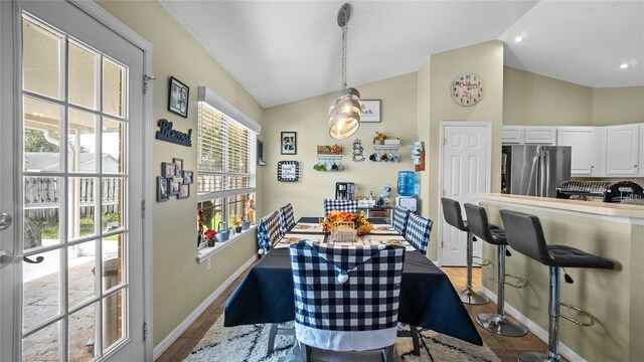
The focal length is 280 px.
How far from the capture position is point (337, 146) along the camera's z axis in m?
4.77

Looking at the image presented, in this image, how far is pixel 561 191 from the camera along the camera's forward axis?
334cm

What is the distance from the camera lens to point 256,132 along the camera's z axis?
4320 millimetres

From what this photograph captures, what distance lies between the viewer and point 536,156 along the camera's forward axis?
4.03 metres

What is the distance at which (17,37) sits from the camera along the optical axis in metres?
1.11

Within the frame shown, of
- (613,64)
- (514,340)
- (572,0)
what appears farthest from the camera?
(613,64)

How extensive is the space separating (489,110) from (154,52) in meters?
4.09

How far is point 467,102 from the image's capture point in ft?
13.2

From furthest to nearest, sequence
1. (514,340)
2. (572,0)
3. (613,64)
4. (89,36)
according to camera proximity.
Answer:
(613,64), (572,0), (514,340), (89,36)

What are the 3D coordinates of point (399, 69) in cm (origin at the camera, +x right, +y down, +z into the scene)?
(125, -178, 452)

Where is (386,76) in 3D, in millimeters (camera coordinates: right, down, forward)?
(1082, -1736, 4711)

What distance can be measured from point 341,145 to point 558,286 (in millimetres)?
3510

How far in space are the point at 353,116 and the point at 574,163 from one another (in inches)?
167

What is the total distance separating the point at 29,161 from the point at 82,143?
0.28m

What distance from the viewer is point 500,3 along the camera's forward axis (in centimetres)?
303

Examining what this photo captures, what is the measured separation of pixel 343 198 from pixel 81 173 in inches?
146

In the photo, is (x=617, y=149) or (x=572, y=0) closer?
(x=572, y=0)

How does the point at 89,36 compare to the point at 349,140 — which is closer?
the point at 89,36

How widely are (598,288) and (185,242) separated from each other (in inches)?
117

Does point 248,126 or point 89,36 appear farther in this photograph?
point 248,126

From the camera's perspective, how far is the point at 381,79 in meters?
4.79

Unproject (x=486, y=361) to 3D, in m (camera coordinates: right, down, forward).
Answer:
(1.14, 1.26, 1.97)

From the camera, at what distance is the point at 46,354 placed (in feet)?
4.16
